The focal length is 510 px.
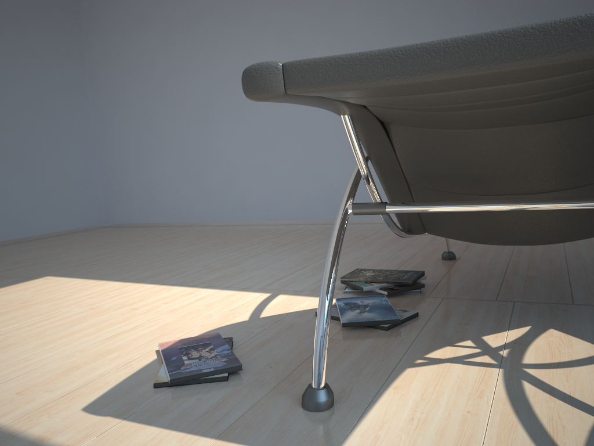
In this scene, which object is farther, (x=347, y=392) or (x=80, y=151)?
(x=80, y=151)

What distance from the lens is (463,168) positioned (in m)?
1.31

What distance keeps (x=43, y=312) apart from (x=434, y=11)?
11.4 ft

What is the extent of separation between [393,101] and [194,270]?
223 centimetres

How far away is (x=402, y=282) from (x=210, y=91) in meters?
3.57

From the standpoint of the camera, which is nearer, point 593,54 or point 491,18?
point 593,54

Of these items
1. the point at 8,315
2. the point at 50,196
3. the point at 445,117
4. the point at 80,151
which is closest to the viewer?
the point at 445,117

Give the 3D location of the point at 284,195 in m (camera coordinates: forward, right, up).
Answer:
(4.81, -0.12, 0.26)

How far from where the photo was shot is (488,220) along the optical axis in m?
1.49

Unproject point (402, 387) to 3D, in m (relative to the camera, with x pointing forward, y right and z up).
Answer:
(1.23, 0.25, -0.39)

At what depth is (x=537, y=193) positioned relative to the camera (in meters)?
1.34

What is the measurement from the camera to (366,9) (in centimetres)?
425

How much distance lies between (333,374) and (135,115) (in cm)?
477

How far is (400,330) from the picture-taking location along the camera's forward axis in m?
1.64

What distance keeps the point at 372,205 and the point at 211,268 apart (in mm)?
1794

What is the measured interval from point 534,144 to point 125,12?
204 inches

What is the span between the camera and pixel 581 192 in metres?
1.32

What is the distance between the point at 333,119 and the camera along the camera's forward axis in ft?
14.8

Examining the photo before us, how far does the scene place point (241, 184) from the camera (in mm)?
5004

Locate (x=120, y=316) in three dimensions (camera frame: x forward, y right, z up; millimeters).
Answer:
(2036, -699, -368)

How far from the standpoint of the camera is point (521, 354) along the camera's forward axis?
1.37 m

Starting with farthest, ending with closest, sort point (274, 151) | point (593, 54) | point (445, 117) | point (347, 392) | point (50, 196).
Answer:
point (50, 196) → point (274, 151) → point (347, 392) → point (445, 117) → point (593, 54)

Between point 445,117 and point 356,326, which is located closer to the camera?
point 445,117
